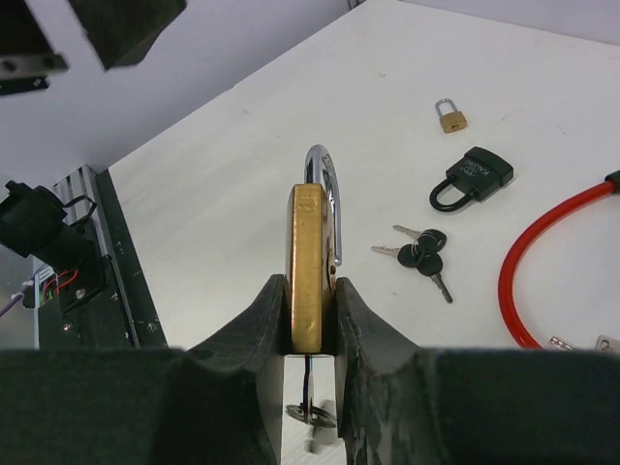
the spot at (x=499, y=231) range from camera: 392 millimeters
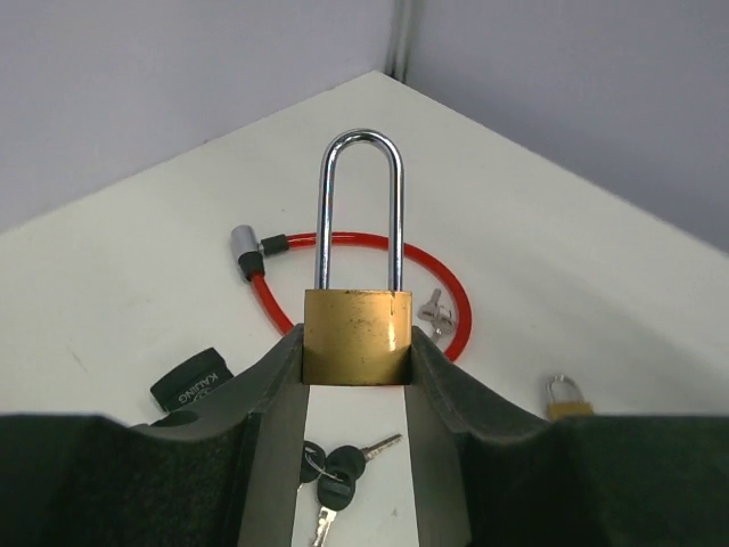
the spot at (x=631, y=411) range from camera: 377 millimeters
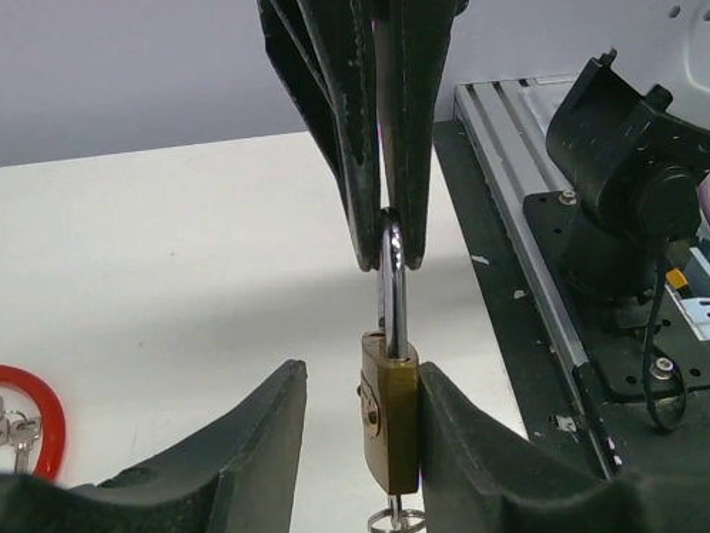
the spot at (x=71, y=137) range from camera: 628 millimeters
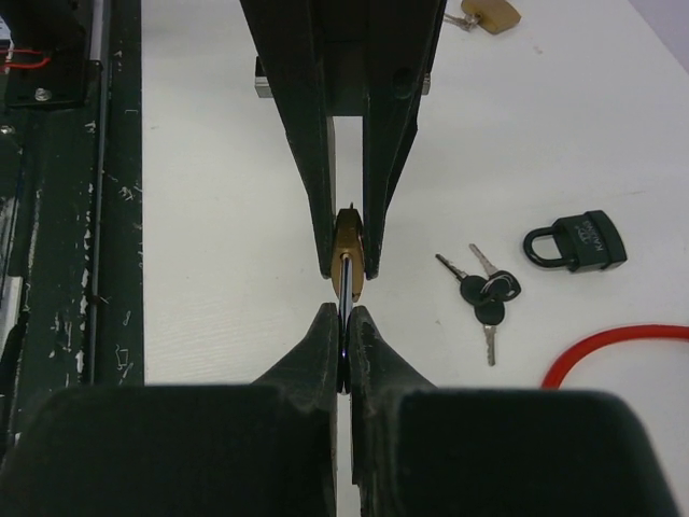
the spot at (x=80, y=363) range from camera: 312 millimeters
